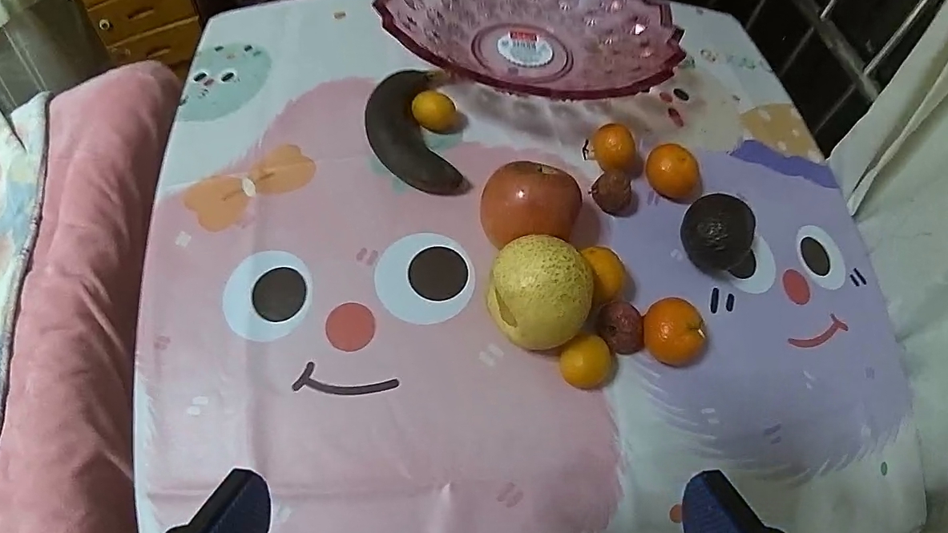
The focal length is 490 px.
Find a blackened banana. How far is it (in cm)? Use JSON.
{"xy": [395, 138], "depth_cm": 34.4}
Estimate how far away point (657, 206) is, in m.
0.37
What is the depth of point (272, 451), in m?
0.29
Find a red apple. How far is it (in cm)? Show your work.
Pixel: (524, 195)
Endpoints: (480, 207), (581, 195)
Size in pixels = √((581 − 480)² + (207 − 195)²) = 102 px
Physical size ≈ 6.7 cm
Distance from the camera = focal length × physical size / size in pixels = 490 × 6.7 / 102 = 32.2 cm
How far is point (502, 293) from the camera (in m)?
0.28
